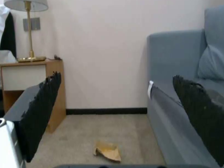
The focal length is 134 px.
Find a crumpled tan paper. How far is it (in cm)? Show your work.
Position in the image: (107, 151)
Opposite edges: (94, 146), (120, 154)
Apparent size = √((120 - 94)² + (154 - 146)²) = 27 px
True size ≈ 16.2 cm
Distance = focal length · true size / apparent size = 134 · 16.2 / 27 = 80.4 cm
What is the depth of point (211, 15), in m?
0.96
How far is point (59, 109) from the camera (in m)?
1.24
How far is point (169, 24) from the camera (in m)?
1.21
